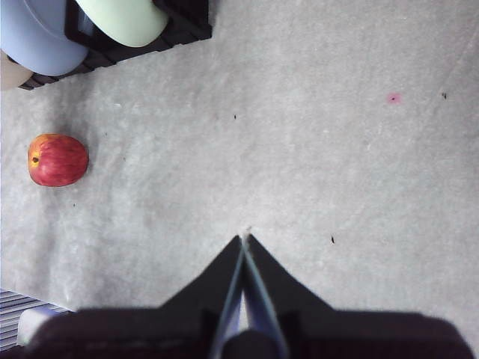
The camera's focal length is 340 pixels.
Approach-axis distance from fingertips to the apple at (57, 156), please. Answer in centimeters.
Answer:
About 31.2 centimeters.
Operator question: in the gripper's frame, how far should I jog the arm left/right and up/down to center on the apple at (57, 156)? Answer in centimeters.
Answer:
Left 24.7 centimeters, down 6.2 centimeters.
